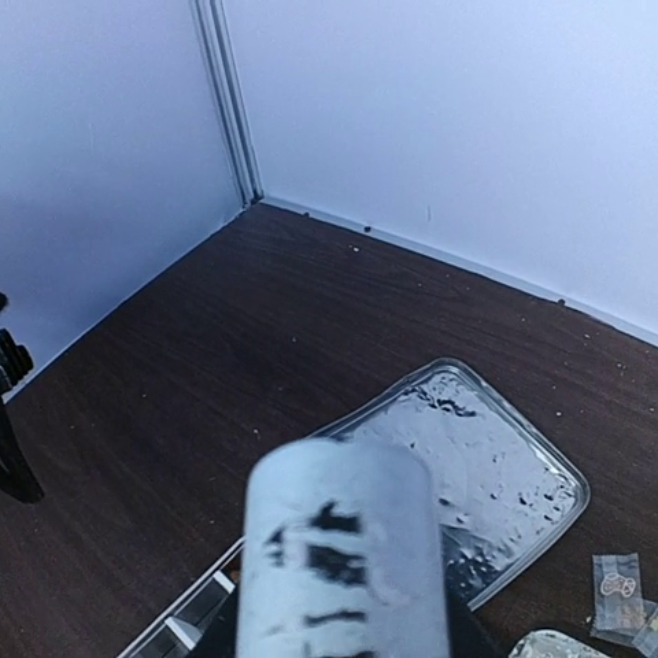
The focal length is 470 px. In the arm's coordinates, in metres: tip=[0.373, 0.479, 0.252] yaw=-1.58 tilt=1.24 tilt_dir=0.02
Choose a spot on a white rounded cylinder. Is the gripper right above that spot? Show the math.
White rounded cylinder: at (340, 558)
Where the gripper would land: (344, 574)
Error right in the image ~ 0.002 m
Error up in the image ~ -0.006 m, after correcting for the viewing angle (in raw pixels, the point is above the landing spot)
Image right, in the arm's axes = (cos(yaw), sin(yaw)) = (cos(-1.58), sin(-1.58)) = (-0.009, -1.000)
Image up, in the arm's axes = (-sin(yaw), cos(yaw)) = (1.000, -0.009)
Move = error right * image right + error up * image up = 0.002 * (-0.009, -1.000) + (-0.006) * (1.000, -0.009) = (-0.006, -0.002) m
New position = tip + move = (0.373, 0.479) + (-0.006, -0.002) = (0.367, 0.477) m
Distance to move = sqrt((-0.006)**2 + (-0.002)**2) = 0.006 m
Lined up (within 0.02 m)? 0.006 < 0.02, so yes
